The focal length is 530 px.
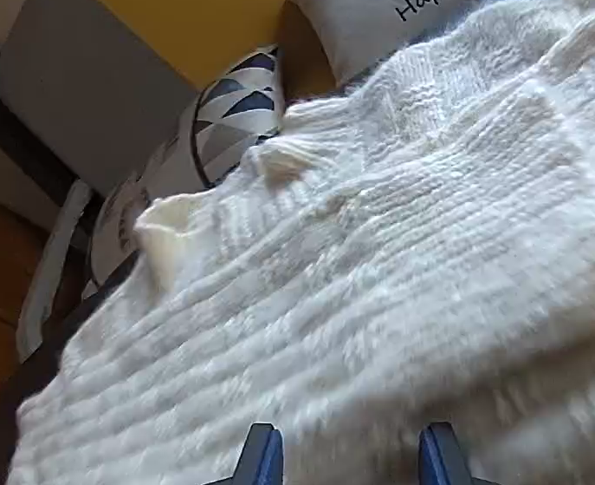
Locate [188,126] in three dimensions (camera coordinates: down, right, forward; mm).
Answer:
(-190, -178, 850)

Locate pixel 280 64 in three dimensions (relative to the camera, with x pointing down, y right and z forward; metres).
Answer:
(-0.315, -0.034, 0.915)

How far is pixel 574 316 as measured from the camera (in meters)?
0.10

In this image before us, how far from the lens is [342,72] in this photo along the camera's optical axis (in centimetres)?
69.1

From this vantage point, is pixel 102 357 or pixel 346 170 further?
pixel 102 357

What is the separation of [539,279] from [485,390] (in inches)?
1.07

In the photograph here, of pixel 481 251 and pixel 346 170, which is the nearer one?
pixel 481 251

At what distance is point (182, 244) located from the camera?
1.015ft

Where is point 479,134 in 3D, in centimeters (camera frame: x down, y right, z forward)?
(-3.4, 5.5, 15.6)

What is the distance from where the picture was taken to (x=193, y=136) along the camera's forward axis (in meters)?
0.81

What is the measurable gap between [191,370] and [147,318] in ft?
0.22

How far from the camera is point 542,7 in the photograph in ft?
0.58

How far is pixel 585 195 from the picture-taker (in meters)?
0.11

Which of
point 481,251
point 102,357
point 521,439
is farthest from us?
point 102,357

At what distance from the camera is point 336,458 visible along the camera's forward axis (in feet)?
0.42

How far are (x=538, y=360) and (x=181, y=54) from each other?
0.98m

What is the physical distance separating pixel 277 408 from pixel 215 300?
78 mm

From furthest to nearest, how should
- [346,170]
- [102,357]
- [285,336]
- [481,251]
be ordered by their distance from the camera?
[102,357] > [346,170] > [285,336] > [481,251]

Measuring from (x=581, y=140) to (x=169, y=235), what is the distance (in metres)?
0.24

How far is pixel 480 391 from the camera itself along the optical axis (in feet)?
0.36

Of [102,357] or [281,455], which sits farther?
[102,357]

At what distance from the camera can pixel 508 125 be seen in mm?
147

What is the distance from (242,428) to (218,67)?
0.91m
